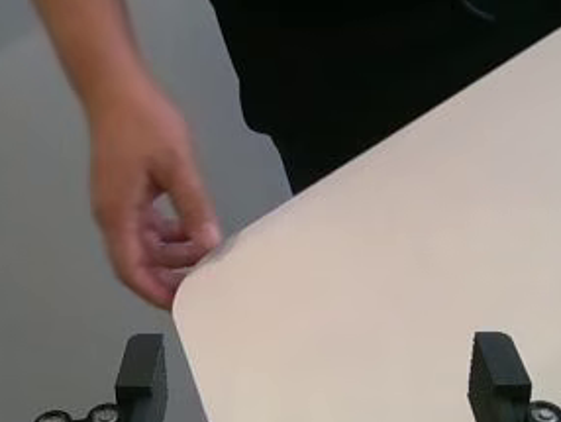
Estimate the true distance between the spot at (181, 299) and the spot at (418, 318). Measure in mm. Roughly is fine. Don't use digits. One hundred sixty-eight millimetres
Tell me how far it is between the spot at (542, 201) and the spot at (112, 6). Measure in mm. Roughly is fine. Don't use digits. Two hundred ninety-nine millimetres
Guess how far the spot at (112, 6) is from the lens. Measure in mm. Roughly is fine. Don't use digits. Five hundred two millimetres
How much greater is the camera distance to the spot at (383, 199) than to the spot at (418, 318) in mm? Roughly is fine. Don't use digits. Ninety-three millimetres
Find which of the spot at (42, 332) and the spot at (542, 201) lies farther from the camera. The spot at (42, 332)
